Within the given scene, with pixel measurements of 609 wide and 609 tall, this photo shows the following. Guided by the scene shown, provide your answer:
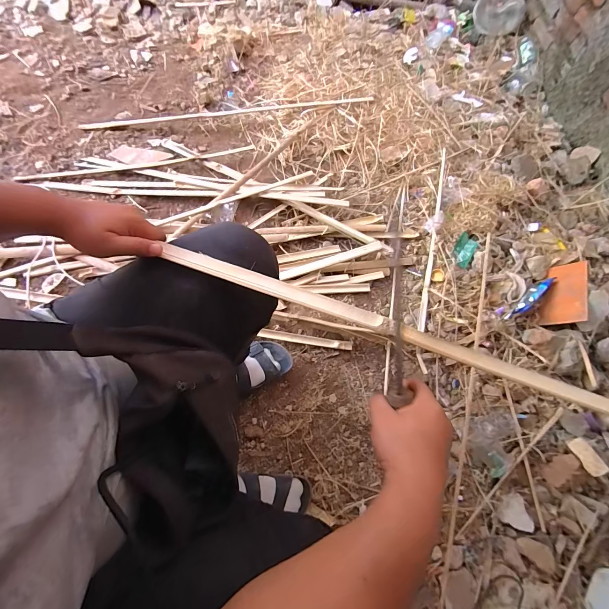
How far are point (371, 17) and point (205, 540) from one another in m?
2.078

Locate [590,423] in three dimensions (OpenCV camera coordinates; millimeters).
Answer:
(719, 298, 754)

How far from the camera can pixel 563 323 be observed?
0.799m

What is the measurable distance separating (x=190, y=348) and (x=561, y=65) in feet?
5.927

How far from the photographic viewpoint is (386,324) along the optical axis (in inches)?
14.32

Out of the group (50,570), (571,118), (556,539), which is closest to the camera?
(50,570)

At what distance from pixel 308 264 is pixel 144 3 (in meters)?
1.525

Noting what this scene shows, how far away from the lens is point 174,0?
138.7 cm

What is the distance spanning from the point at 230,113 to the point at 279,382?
1.008 m

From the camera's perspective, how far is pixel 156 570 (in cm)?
28.4

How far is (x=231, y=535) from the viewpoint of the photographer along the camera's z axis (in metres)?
0.312

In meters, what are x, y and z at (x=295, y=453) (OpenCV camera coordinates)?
(-0.022, 0.357, 0.717)

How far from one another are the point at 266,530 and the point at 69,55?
179.4cm

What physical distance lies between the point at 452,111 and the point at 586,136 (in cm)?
51.0

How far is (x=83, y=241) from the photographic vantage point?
1.214ft

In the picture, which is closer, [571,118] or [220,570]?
[220,570]

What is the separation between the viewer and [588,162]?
1.064 m

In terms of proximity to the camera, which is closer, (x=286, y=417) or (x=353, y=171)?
(x=286, y=417)

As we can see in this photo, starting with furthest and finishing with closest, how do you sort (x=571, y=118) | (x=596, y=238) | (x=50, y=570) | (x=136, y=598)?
(x=571, y=118) > (x=596, y=238) > (x=136, y=598) > (x=50, y=570)

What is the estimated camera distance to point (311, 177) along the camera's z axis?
104.0 centimetres

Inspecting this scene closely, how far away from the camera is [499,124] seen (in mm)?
1146

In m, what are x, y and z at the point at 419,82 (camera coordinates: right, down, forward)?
(0.469, -0.903, 1.220)

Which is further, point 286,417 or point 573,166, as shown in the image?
point 573,166
